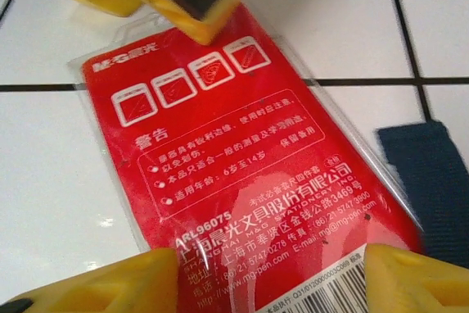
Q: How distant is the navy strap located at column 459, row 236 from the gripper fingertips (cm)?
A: 6.2
